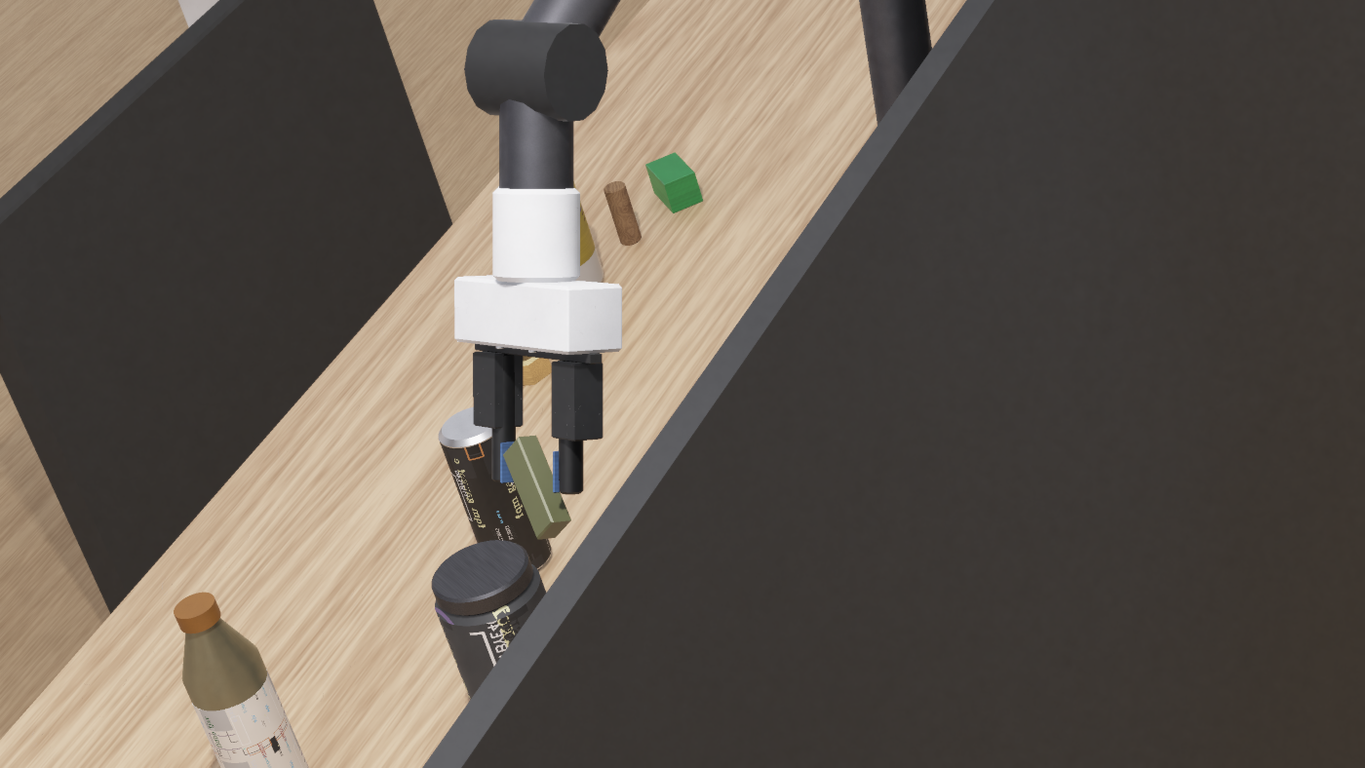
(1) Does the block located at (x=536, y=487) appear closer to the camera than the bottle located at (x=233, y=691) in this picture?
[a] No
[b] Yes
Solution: [b] Yes
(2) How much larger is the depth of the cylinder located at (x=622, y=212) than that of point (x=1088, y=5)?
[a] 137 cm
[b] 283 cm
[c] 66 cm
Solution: [c] 66 cm
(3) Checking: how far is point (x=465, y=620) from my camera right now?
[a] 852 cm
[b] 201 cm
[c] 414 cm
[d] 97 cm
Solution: [b] 201 cm
